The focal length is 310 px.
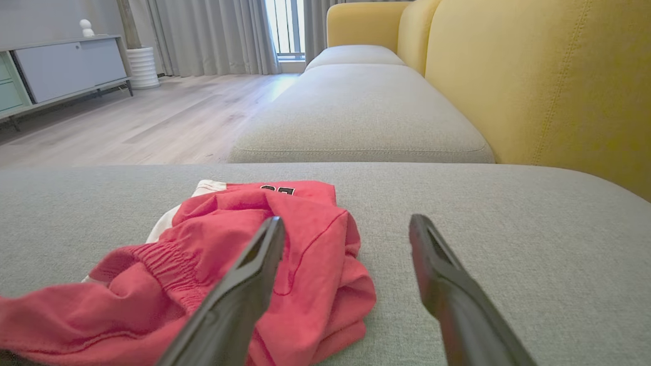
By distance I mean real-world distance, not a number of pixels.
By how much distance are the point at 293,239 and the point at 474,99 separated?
76.9cm

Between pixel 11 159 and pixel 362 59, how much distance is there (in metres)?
1.927

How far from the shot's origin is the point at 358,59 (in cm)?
170.2

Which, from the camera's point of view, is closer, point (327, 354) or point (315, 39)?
point (327, 354)

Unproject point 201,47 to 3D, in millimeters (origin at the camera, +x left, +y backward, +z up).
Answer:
(1410, -3664, 1544)

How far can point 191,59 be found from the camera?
3721 mm

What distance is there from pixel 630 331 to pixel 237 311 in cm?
25.8

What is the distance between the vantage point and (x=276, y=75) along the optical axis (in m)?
3.573

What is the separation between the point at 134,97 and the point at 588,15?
3.147 m

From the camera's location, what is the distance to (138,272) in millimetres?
171

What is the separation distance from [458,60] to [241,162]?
29.62 inches

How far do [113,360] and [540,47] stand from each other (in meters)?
0.675

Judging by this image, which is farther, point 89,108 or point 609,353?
point 89,108

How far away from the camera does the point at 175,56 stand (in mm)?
3713

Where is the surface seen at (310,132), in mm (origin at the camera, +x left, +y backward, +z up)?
(31, -647, 103)

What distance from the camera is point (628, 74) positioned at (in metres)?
0.444

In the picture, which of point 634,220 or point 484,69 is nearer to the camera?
point 634,220

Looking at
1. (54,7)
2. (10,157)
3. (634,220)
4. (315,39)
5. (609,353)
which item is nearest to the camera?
(609,353)

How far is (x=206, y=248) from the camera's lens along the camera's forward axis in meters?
0.182

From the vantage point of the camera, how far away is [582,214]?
0.302 metres

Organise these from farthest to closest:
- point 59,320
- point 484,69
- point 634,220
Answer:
point 484,69 > point 634,220 > point 59,320

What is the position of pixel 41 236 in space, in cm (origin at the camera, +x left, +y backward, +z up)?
(27.3, -29.9, -5.1)

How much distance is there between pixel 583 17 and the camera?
443mm
